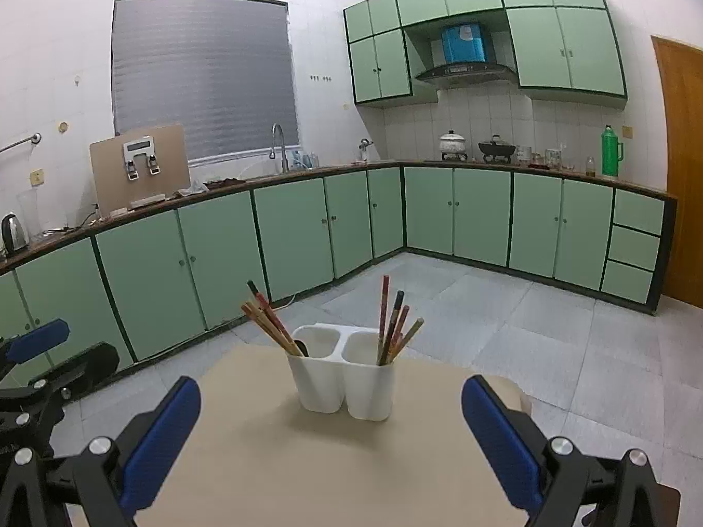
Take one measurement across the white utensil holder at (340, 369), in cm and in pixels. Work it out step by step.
Actual size: about 14.3 cm
Edges: (290, 366), (394, 377)
Apparent size = sqrt((394 - 290)^2 + (377 - 366)^2) = 105 px
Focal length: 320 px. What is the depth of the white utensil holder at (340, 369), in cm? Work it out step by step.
Distance from the camera = focal length * actual size / apparent size = 320 * 14.3 / 105 = 43.6 cm
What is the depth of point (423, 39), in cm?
208.2
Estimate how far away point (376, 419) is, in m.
0.446
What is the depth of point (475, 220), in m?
2.134
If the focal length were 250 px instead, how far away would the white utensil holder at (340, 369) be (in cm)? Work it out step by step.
Distance from the camera = focal length * actual size / apparent size = 250 * 14.3 / 105 = 34.0 cm
